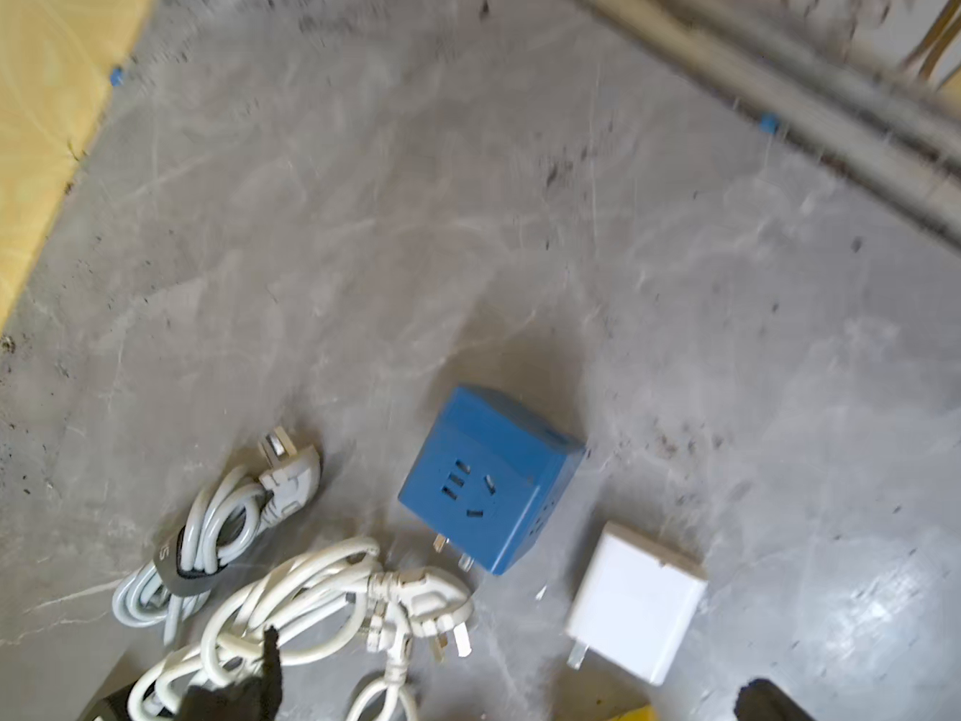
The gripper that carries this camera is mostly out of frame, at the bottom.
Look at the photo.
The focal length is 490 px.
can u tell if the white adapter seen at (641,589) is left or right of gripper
Looks like right.
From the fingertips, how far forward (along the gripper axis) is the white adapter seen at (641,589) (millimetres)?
Roughly 103mm ahead of the tips.
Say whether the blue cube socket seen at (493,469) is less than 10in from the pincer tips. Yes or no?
yes
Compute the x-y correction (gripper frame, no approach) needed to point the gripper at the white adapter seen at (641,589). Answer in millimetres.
The gripper should go 66mm to the right and 70mm down.
